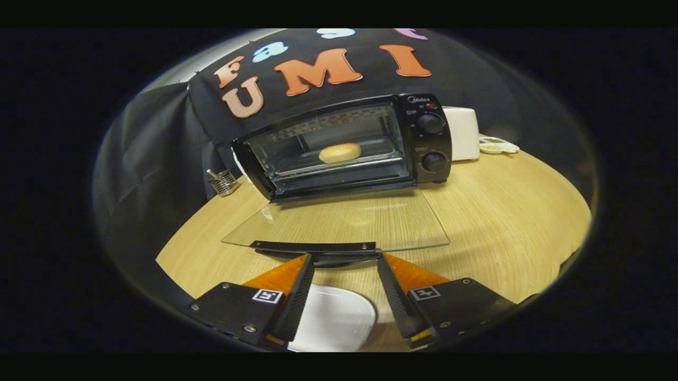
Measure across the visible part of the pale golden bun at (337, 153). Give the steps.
True size ≈ 7.8 cm
Edge pixels: (319, 157), (361, 149)
Size in the image = √((361 - 319)² + (157 - 149)²) = 43 px
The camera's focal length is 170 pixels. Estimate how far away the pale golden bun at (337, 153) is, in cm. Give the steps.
Distance = focal length · true size / size in the image = 170 · 7.8 / 43 = 30.8 cm
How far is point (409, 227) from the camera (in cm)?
22.2
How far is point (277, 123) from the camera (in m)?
0.26
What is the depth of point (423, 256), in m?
0.17
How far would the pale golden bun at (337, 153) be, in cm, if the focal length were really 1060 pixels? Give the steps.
Distance = focal length · true size / size in the image = 1060 · 7.8 / 43 = 192.3 cm
